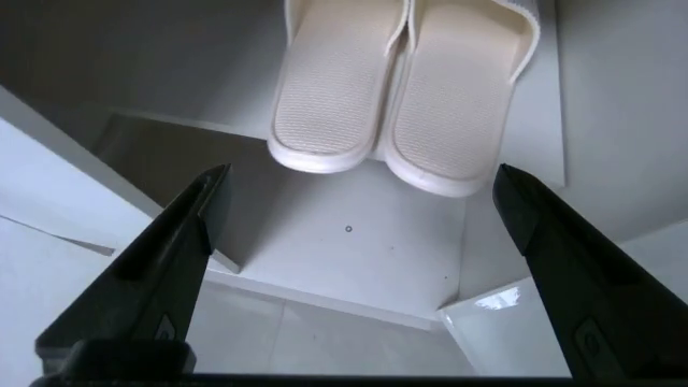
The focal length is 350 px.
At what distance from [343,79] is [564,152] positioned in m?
0.138

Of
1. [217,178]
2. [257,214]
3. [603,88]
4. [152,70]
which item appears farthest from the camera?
[257,214]

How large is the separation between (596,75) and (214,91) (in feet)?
0.749

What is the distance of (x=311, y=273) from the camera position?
1.320ft

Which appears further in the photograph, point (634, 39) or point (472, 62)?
point (472, 62)

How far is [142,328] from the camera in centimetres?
7.0

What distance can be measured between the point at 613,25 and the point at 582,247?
6.32 inches

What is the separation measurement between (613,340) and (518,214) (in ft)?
0.150

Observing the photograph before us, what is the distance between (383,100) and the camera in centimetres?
22.0

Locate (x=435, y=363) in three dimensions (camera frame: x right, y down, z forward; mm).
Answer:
(137, 243, 496)

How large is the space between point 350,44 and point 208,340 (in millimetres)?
476

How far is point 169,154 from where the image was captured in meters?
0.463

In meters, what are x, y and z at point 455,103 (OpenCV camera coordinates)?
(0.069, -0.053, 0.208)

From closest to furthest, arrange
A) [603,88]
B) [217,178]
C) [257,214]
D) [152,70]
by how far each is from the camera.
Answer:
[217,178]
[603,88]
[152,70]
[257,214]

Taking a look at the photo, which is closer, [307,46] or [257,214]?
[307,46]

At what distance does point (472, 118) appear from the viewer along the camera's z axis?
20.5 cm

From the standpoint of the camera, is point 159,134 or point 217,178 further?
point 159,134

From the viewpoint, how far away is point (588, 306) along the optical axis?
0.080 metres

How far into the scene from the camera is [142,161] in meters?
0.463

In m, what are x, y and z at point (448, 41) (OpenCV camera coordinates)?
(0.070, -0.098, 0.225)

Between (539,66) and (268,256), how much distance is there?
323 mm

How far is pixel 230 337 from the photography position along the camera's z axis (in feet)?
1.711

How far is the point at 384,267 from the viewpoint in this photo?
0.398m
